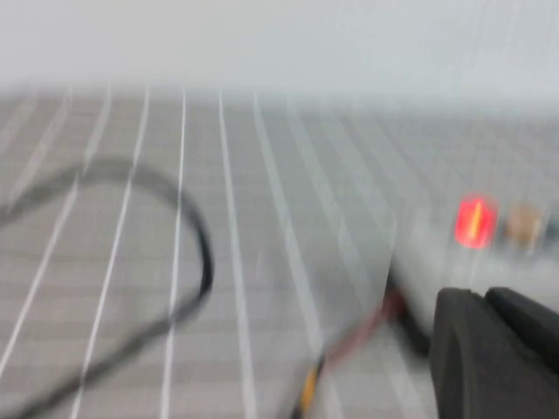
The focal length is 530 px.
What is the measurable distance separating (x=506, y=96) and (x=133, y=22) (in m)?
0.519

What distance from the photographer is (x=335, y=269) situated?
43.8 centimetres

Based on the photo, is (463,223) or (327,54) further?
(327,54)

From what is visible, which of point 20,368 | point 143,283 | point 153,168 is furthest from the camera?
point 153,168

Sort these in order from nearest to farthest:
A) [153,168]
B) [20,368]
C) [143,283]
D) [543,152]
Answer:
[20,368] → [143,283] → [153,168] → [543,152]

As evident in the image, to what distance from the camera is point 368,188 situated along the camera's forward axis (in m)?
0.566

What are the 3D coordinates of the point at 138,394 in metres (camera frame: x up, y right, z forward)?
(-0.106, -0.080, 0.317)

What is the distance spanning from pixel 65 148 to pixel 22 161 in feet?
0.156

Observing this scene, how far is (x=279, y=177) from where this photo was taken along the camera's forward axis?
1.884ft

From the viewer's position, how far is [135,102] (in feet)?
2.415

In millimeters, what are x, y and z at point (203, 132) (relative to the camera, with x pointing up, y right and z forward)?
(107, -88, 668)

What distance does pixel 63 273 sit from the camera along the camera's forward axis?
0.412 m

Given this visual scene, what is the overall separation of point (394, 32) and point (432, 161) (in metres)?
0.191

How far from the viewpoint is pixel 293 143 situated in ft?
2.149

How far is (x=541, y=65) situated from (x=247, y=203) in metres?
0.495

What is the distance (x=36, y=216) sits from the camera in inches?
18.95

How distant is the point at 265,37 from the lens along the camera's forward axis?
0.688 m

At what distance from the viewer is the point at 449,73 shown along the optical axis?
735 millimetres

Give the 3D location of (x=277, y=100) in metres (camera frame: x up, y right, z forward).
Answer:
(0.160, 0.005, 0.732)

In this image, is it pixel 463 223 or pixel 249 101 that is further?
pixel 249 101

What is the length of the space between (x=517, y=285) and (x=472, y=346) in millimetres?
258

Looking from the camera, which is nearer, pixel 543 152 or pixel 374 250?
pixel 374 250

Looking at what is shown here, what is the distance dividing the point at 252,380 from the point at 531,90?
25.07 inches
